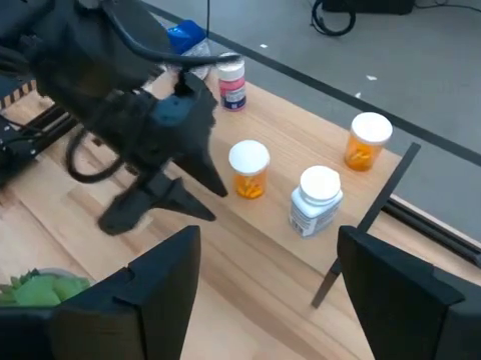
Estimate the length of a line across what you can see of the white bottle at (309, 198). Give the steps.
Real span ≈ 4.9 cm
Edge pixels: (293, 191), (335, 211)
Span in pixels = √((335 − 293)² + (211 − 191)²) = 47 px
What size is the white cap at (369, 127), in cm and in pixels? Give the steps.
Real span ≈ 4.4 cm
Edge pixels: (353, 122), (391, 134)
Span in pixels = √((391 − 353)² + (134 − 122)²) = 40 px
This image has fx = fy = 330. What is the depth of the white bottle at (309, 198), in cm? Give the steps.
Depth = focal length × real span ÷ span in pixels = 330 × 4.9 ÷ 47 = 34.4 cm
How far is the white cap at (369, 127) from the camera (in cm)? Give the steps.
Depth = focal length × real span ÷ span in pixels = 330 × 4.4 ÷ 40 = 36.3 cm
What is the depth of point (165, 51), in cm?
24.8
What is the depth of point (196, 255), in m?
0.10
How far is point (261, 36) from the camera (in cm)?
221.3
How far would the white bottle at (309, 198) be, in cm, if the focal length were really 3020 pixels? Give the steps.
Depth = focal length × real span ÷ span in pixels = 3020 × 4.9 ÷ 47 = 314.9 cm
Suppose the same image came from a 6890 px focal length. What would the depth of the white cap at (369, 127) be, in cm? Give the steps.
Depth = focal length × real span ÷ span in pixels = 6890 × 4.4 ÷ 40 = 757.9 cm
